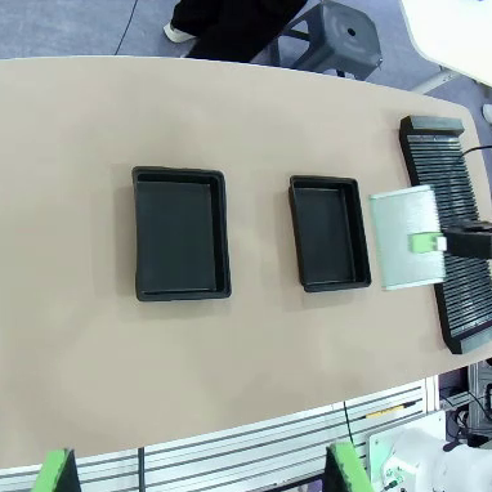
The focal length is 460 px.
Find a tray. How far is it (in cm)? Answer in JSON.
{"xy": [179, 201], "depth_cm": 67.2}
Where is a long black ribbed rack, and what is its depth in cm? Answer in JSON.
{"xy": [465, 295], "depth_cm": 85.1}
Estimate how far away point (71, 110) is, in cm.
62.1
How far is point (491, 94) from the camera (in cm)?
233.6
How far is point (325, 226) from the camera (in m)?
0.759
